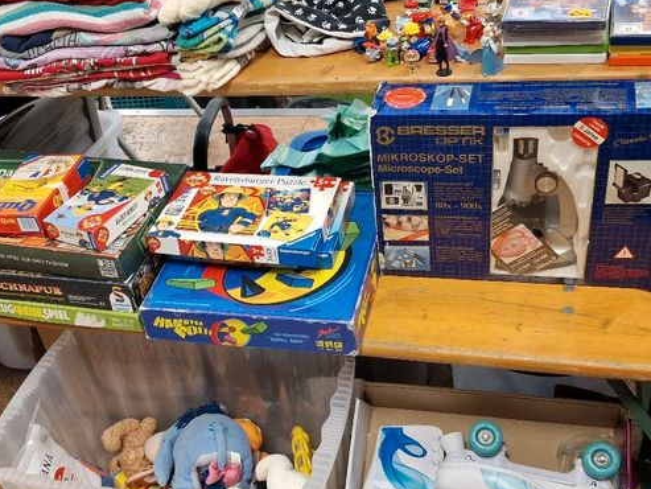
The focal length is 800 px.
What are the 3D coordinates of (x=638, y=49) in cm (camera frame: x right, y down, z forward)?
(61, -38, 165)

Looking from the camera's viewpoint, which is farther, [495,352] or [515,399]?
[515,399]

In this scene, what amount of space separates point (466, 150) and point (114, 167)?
2.89 ft

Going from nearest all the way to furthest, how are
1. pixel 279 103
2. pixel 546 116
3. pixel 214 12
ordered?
pixel 546 116 < pixel 214 12 < pixel 279 103

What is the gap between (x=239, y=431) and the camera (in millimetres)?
2122

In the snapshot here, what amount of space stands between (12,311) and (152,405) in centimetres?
64

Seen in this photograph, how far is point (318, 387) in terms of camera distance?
2170 millimetres

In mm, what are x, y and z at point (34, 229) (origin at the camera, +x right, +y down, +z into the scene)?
(-654, -34, 1773)

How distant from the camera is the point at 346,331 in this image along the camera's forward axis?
1613mm

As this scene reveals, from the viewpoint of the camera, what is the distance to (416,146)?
63.1 inches

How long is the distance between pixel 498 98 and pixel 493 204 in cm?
21

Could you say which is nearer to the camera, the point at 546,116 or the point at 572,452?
the point at 546,116

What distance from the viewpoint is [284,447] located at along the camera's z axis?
7.56ft

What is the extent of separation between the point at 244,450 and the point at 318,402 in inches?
9.7

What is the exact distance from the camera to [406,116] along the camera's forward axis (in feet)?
5.15

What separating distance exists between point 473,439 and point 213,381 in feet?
2.48

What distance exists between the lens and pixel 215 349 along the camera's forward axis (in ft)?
7.30

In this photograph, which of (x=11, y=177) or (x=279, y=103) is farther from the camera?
(x=279, y=103)

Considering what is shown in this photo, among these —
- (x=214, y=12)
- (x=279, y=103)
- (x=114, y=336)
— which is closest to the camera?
(x=214, y=12)

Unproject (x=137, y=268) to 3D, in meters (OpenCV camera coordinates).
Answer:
(-0.41, 0.05, 1.73)

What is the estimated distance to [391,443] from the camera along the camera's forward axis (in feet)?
6.70

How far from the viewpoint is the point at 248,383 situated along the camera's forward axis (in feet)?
7.38

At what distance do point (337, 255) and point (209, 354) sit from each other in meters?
0.67
